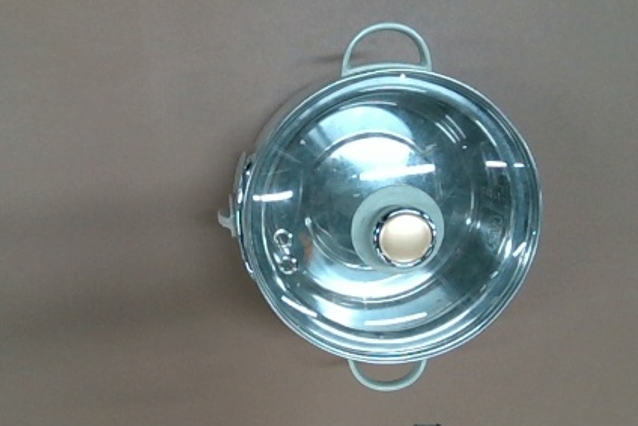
What's the camera depth reading for the pot at (382,219)?
~0.419 meters

How wide is the pot at (382,219), so I know how far to open the claw?
~0.238 meters

